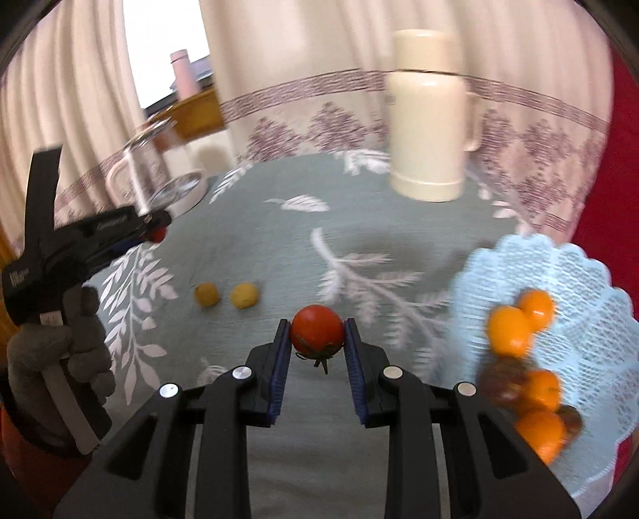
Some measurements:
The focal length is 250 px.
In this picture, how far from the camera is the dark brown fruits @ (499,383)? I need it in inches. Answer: 4.2 inches
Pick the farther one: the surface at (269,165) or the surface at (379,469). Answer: the surface at (269,165)
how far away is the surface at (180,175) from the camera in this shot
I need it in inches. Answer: 16.7 inches
